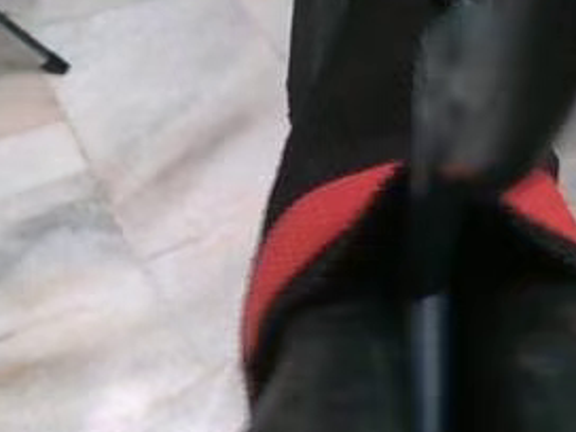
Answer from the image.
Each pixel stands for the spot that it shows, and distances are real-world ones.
How far would I have to move to get from pixel <198, 198> to pixel <87, 187> in a straight line?
roughly 15.1 centimetres
What's the range from the camera to pixel <68, 121>?
roughly 121.8 centimetres
Pixel <87, 187>: more than 58 centimetres from the lens or not? Reply YES or NO.
YES
Depth to pixel <39, 255>, please.
roughly 108.7 centimetres
How far off is pixel <191, 200> from whoever took this picture?
roughly 110.5 centimetres
